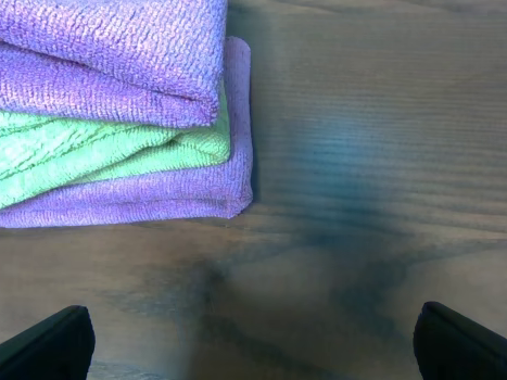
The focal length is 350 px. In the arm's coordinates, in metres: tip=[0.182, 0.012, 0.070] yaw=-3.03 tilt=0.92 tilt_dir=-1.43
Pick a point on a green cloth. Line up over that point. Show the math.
Green cloth: pixel (38, 152)
Where the gripper would land: (249, 343)
Offset right in the image ≈ -0.091 m
Offset up in the image ≈ 0.072 m
Image right, in the arm's axes = (cos(yaw), sin(yaw)) = (cos(-3.03), sin(-3.03)) = (-0.994, -0.111)
Image up, in the arm's axes = (-sin(yaw), cos(yaw)) = (0.111, -0.994)
Move = offset right · image right + offset up · image up = -0.091 · (-0.994, -0.111) + 0.072 · (0.111, -0.994) = (0.098, -0.061) m
Target = tip + move = (0.182, 0.012) + (0.098, -0.061) = (0.280, -0.049) m
Length of the move = √(0.098² + (-0.061)²) = 0.115 m
Already lined up (within 0.02 m)? 0.115 ≥ 0.02, so no
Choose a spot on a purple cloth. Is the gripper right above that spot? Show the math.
Purple cloth: pixel (206, 191)
Where the gripper would land: (249, 343)
Offset right in the image ≈ -0.021 m
Offset up in the image ≈ 0.068 m
Image right, in the arm's axes = (cos(yaw), sin(yaw)) = (cos(-3.03), sin(-3.03)) = (-0.994, -0.111)
Image up, in the arm's axes = (-sin(yaw), cos(yaw)) = (0.111, -0.994)
Move = offset right · image right + offset up · image up = -0.021 · (-0.994, -0.111) + 0.068 · (0.111, -0.994) = (0.028, -0.065) m
Target = tip + move = (0.182, 0.012) + (0.028, -0.065) = (0.210, -0.053) m
Length of the move = √(0.028² + (-0.065)²) = 0.071 m
Lined up (within 0.02 m)? 0.071 ≥ 0.02, so no
